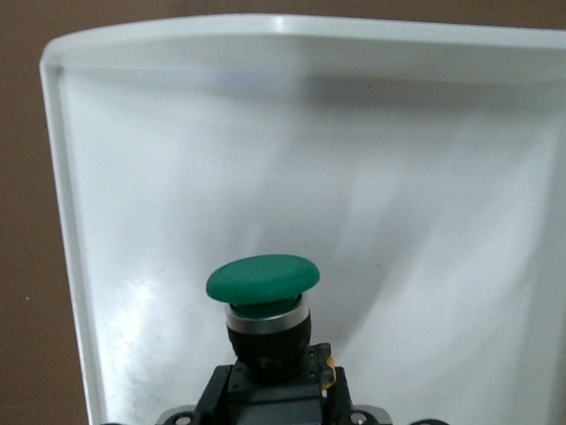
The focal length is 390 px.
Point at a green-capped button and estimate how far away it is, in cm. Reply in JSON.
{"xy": [258, 280], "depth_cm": 13.6}
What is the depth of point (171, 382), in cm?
19.7
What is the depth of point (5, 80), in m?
0.216
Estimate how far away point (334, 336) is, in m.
0.216
